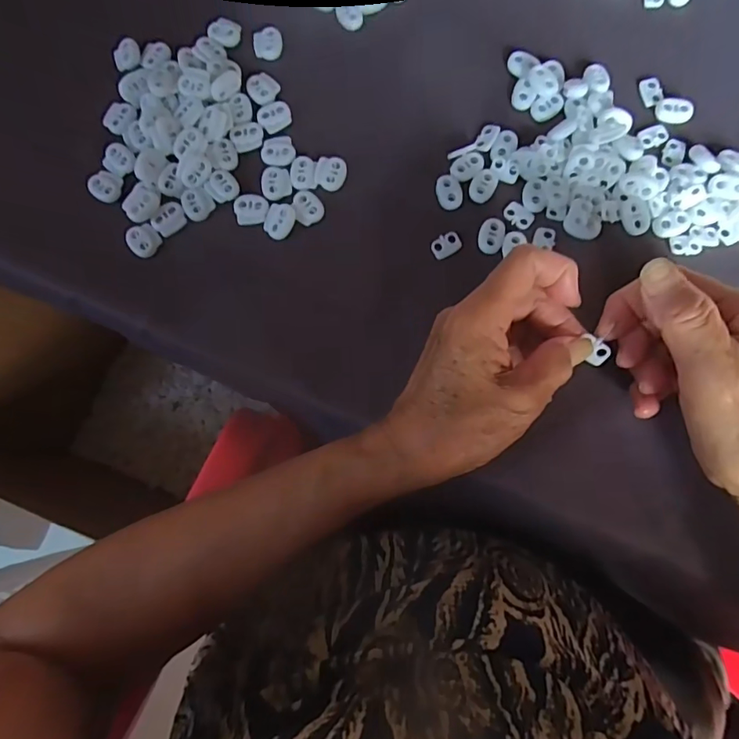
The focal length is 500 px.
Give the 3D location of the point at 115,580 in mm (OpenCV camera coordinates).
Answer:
(-121, 101, 237)

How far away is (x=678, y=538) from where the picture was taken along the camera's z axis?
277 millimetres

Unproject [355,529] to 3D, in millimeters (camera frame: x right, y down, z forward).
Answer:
(-9, 107, 331)

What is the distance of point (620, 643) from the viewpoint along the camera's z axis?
0.293 m

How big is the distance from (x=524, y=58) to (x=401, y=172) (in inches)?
4.48

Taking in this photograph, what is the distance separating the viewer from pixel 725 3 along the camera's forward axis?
33.4 cm

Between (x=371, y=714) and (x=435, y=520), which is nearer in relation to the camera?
(x=371, y=714)

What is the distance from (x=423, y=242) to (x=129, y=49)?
24.6cm

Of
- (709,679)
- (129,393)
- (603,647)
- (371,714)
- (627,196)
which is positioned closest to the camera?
(371,714)

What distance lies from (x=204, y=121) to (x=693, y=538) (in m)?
0.387

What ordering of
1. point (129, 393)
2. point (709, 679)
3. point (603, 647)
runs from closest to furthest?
point (603, 647) < point (709, 679) < point (129, 393)

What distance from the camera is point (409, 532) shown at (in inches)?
13.05

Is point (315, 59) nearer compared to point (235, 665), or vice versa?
point (235, 665)

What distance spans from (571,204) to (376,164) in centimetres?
12.5

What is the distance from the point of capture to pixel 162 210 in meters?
0.321

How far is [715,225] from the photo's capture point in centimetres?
30.5

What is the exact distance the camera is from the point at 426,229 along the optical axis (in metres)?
0.314

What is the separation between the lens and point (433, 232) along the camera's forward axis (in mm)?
313

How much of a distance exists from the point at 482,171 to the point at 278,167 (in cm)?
13.2

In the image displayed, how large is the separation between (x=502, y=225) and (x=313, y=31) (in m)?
0.193

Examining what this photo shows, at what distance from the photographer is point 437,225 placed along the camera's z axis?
31.4 centimetres

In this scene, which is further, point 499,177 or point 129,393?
point 129,393

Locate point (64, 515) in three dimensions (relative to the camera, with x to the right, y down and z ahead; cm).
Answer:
(-34.0, 16.3, 55.4)
